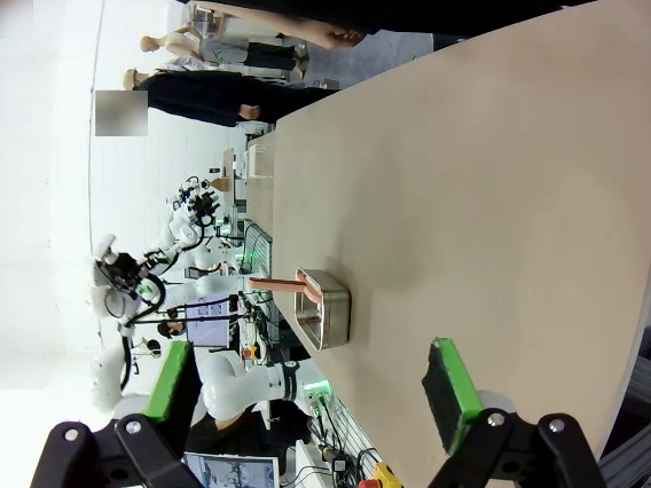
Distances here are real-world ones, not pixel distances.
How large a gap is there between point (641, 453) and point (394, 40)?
7.582 ft

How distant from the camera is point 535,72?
315 millimetres

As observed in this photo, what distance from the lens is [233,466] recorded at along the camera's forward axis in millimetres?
1329

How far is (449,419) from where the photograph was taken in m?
0.108

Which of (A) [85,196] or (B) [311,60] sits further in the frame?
(A) [85,196]

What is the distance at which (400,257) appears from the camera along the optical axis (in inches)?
22.23

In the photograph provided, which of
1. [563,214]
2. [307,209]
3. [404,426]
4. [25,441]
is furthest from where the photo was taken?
[25,441]

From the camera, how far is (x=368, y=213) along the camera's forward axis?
66.2 centimetres

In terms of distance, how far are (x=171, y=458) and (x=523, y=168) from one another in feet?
1.172

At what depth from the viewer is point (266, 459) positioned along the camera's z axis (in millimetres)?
1337

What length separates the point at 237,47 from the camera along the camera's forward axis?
3.749m

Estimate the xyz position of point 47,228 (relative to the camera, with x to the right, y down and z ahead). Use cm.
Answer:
(-333.0, -17.9, 420.1)

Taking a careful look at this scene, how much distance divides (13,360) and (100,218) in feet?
7.630

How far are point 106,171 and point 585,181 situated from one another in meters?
5.061

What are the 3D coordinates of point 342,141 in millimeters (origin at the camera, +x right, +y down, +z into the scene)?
(31, -190, 753)

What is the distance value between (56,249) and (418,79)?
16.662 ft

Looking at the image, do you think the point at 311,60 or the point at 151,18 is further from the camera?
the point at 151,18

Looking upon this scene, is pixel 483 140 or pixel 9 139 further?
pixel 9 139

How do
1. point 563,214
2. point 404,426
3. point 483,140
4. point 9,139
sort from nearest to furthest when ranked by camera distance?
point 563,214
point 483,140
point 404,426
point 9,139

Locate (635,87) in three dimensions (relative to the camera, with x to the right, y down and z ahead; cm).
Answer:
(22.1, -11.0, 22.1)

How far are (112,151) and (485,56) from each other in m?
4.920

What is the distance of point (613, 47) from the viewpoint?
23.2 centimetres

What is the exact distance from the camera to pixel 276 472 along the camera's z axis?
1.348 m
